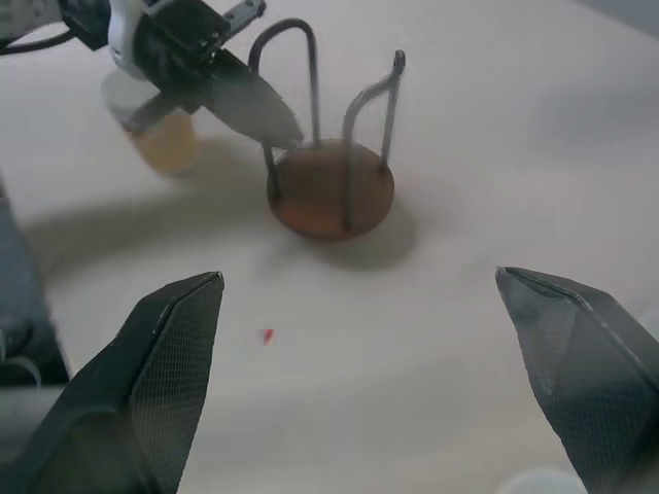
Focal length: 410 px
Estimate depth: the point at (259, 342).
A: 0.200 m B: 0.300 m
B
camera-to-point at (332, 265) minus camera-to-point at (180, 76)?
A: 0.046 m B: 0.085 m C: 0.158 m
B
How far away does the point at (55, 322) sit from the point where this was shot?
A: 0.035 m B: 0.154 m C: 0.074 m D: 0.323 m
D
